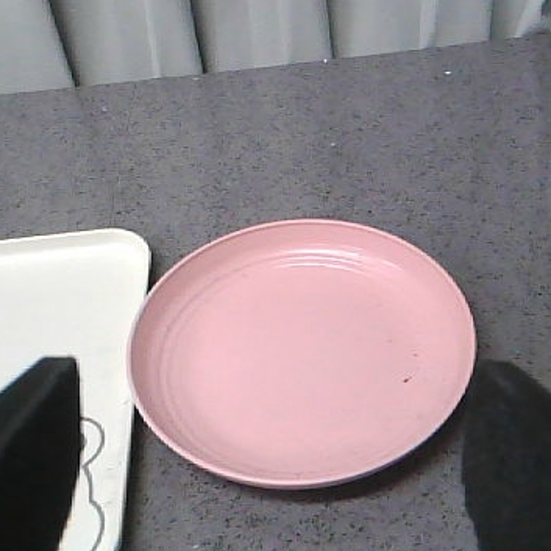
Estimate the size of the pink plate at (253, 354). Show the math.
Physical size ≈ 19.3 cm
Opposite edges: (128, 354), (473, 354)
Size in pixels = 473 - 128 = 345 px
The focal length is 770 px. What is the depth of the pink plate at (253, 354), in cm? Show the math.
Distance from the camera = focal length × physical size / size in pixels = 770 × 19.3 / 345 = 43.1 cm
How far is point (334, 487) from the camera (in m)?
0.393
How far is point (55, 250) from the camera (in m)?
0.553
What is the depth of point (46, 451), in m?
0.099
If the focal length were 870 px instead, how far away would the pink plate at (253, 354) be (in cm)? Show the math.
Distance from the camera = focal length × physical size / size in pixels = 870 × 19.3 / 345 = 48.7 cm
